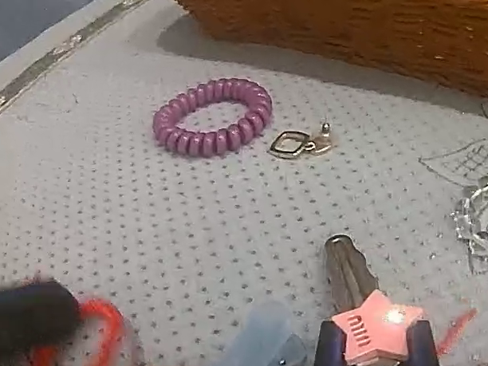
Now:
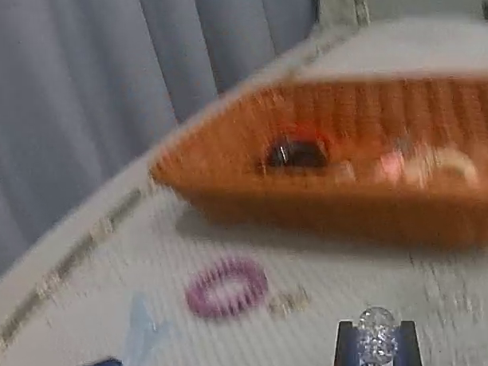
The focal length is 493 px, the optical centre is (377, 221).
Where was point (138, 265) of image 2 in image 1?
[101, 84]
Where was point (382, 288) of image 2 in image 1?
[442, 140]
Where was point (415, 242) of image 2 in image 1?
out of view
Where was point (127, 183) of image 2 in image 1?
out of view
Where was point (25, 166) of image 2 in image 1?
out of view
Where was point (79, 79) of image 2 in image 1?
out of view
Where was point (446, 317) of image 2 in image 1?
out of view
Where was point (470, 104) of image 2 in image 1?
out of view
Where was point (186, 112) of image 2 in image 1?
out of view
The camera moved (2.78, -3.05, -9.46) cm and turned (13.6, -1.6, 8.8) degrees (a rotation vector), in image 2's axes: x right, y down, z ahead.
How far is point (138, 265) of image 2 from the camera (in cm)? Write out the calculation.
In image 1: (101, 84)
Lens distortion: too large to triangulate
Estimated depth ≈ 36.5 cm
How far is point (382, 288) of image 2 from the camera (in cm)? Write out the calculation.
In image 1: (442, 140)
Lens distortion: small
Without the rotation = (442, 140) rotated by (-13.6, 1.6, -8.8) degrees = (451, 247)
Shift in x = 451 - 382 = 69 px
Pixels from centre = 451 - 377 = 74 px
Depth = (focal length × move right - pixels from centre × move ahead) / shift = (493 × 2.78 - 74 × (-9.46)) / 69 = (1370.54 - (-700.04)) / 69 = 2070.58 / 69 = 30.0 cm
